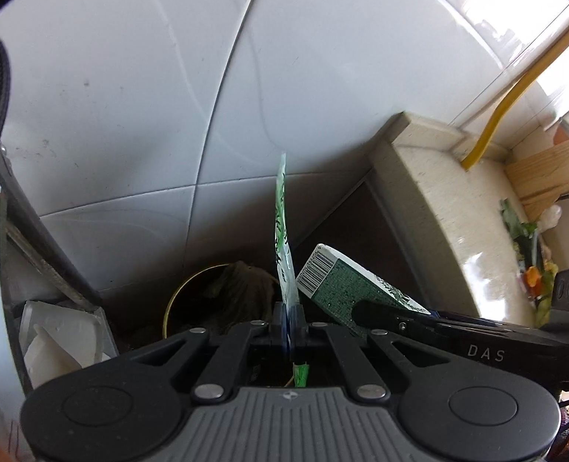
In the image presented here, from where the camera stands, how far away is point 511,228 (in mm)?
350

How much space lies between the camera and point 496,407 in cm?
3.8

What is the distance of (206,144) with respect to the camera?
0.674 feet

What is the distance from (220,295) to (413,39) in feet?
1.448

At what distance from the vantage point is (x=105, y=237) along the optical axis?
0.812ft

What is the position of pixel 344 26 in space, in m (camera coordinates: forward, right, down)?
(0.144, 0.039, -0.137)

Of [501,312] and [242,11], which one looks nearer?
[242,11]

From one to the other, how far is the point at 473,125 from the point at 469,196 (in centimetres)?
12.5

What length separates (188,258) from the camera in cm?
39.2

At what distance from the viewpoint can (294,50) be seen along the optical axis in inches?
6.06

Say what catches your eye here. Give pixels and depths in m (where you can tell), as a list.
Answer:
- yellow pipe (509, 99)
- thin green plastic wrapper (282, 225)
- white container (61, 337): 0.268 m

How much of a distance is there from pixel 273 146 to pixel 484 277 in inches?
10.52

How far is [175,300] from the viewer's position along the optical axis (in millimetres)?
373

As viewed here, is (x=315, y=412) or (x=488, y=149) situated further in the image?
(x=488, y=149)

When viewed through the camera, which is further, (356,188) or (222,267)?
(222,267)

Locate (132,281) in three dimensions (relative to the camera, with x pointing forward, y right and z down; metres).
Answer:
(0.380, -0.237, 0.077)

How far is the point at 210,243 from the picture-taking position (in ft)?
1.236

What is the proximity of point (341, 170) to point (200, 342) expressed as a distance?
29.4 centimetres
